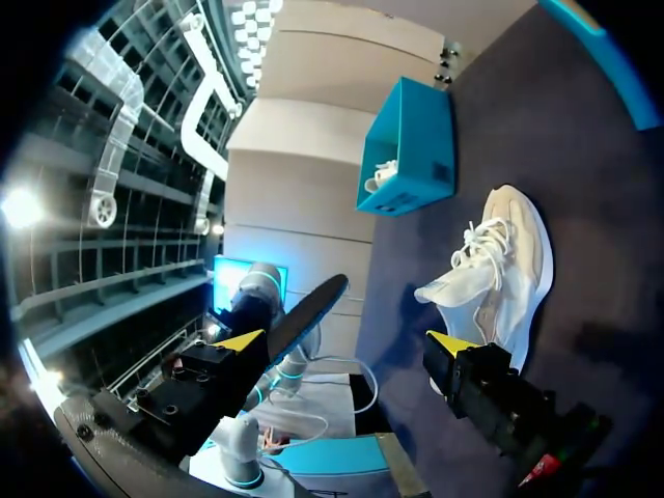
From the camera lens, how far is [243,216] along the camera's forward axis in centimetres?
181.6

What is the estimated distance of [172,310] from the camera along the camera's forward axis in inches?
185.32

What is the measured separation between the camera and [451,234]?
420mm

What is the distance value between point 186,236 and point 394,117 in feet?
23.493

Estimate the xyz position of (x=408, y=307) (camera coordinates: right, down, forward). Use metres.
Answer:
(0.169, 0.142, 0.570)

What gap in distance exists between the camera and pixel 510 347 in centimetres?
18.4

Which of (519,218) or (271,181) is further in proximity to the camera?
(271,181)

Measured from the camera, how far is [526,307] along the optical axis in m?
0.182

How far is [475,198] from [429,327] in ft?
0.959

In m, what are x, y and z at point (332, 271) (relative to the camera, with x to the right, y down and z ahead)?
(-0.127, 0.145, 2.010)

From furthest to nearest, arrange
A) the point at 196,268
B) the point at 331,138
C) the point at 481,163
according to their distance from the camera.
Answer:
the point at 196,268
the point at 331,138
the point at 481,163

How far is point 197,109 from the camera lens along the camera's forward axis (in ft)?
11.202

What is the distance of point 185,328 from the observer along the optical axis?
526.0 cm

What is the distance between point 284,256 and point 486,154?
1.834 metres

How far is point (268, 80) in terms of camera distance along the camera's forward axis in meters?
1.485

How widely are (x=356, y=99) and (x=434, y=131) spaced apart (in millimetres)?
1846

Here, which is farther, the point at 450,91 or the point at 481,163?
the point at 450,91
